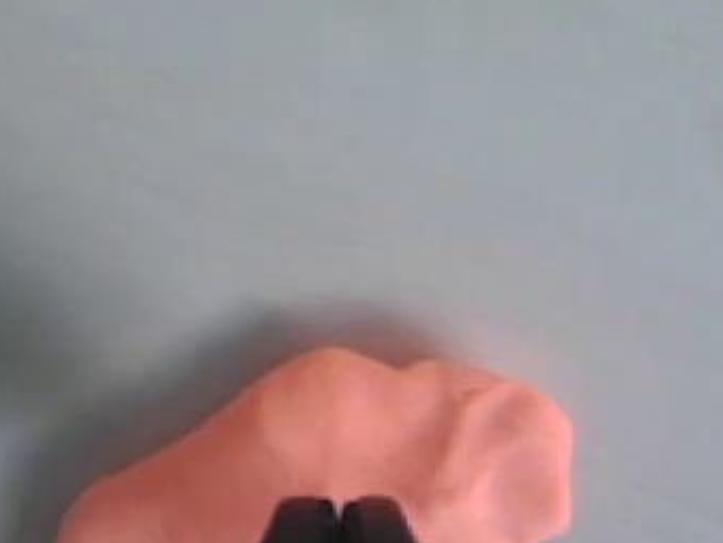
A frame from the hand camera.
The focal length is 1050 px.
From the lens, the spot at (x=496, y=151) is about 14.0 centimeters away.
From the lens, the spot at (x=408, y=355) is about 14.6 centimeters away.
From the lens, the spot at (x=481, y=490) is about 13.9 centimeters away.
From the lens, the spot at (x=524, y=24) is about 13.6 centimeters away.
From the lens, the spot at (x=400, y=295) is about 14.4 centimeters away.
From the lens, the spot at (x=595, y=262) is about 14.3 centimeters away.
